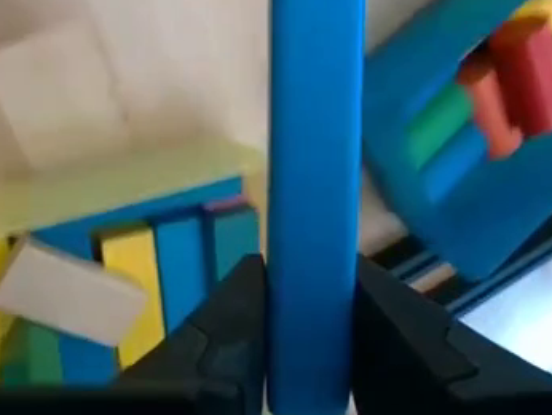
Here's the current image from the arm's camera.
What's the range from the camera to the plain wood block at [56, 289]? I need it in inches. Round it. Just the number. 9
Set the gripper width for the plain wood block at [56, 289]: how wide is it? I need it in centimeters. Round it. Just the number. 3
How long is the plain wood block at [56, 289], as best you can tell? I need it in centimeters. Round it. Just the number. 6
